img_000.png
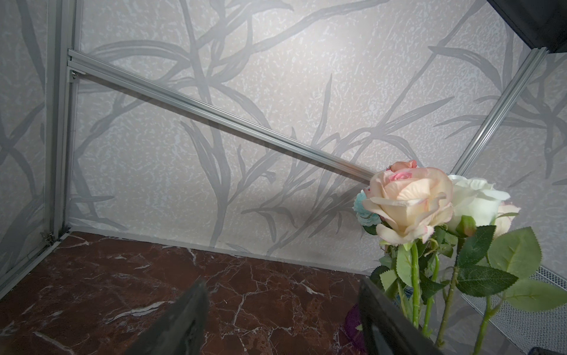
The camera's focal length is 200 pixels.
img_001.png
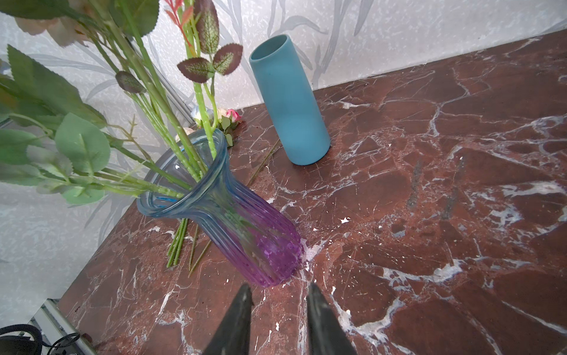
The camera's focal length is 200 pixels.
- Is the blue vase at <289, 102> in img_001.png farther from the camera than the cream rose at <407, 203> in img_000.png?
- yep
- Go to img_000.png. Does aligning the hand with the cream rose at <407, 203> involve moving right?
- yep
